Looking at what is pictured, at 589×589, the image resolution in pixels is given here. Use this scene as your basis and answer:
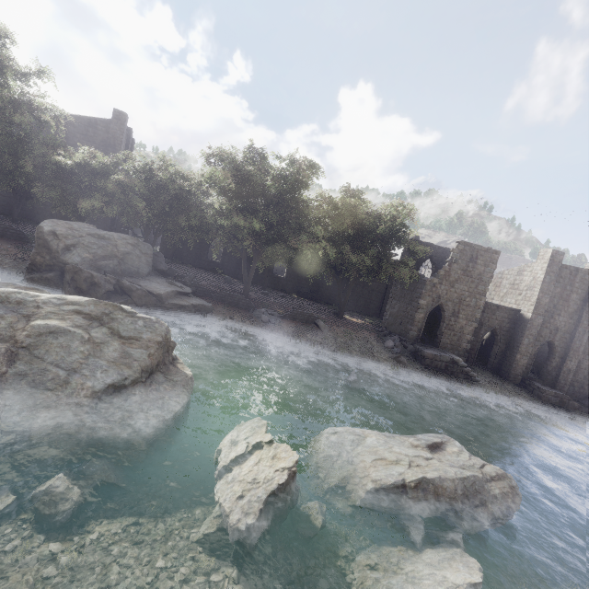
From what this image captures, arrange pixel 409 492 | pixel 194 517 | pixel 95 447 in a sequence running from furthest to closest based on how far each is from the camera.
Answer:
pixel 409 492, pixel 95 447, pixel 194 517

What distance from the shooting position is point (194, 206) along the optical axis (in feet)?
74.6

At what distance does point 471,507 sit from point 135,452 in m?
9.63

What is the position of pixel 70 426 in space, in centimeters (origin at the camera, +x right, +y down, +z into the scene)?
(-556, 328, 731)

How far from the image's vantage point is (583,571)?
29.1 feet

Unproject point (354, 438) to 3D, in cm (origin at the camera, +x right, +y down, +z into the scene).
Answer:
(209, 499, 1020)

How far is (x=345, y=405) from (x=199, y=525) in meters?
9.68

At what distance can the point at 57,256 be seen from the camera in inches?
592

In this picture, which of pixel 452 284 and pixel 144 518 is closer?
pixel 144 518

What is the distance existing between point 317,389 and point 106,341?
34.2 feet

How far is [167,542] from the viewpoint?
6.18 m

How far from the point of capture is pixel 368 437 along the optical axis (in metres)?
10.2

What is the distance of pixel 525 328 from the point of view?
27281 mm

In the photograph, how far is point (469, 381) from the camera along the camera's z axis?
24.5m

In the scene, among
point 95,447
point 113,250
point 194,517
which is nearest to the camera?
point 194,517

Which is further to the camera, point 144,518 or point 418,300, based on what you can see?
point 418,300

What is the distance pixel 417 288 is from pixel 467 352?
27.5 feet

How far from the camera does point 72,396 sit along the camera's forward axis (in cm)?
762

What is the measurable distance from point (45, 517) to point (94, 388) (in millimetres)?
2829

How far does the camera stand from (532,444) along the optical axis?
17.6 meters

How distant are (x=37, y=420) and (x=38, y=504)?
1952 mm

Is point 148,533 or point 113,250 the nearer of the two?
point 148,533

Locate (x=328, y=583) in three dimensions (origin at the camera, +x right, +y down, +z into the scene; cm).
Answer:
(72, 617, 627)
